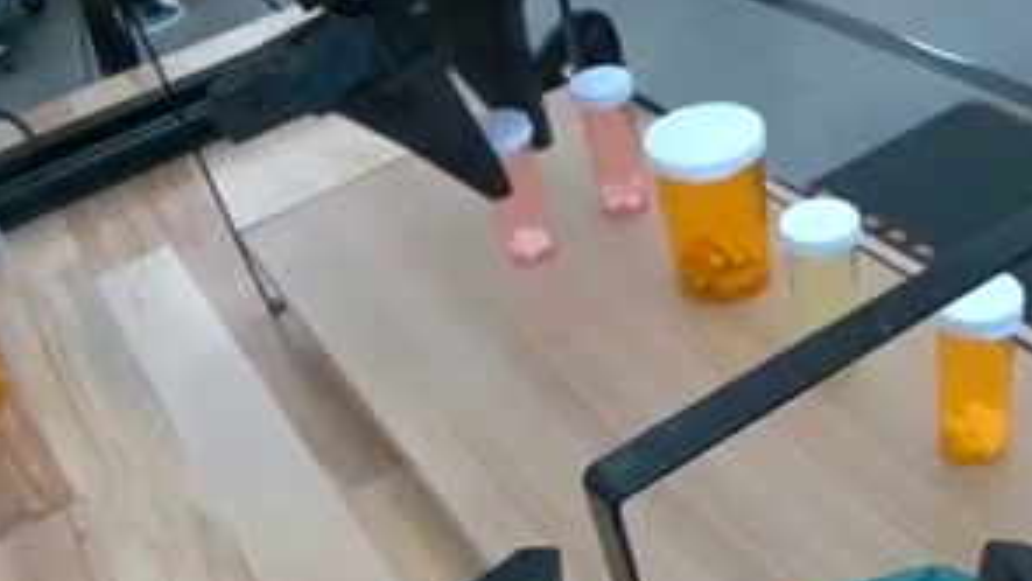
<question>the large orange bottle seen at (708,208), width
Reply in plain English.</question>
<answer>3.9 cm or so.</answer>
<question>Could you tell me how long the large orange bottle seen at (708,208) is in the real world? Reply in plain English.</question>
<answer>About 7.6 cm, I think.</answer>
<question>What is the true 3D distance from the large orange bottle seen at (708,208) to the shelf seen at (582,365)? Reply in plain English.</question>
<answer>Estimated: 7.6 cm.</answer>
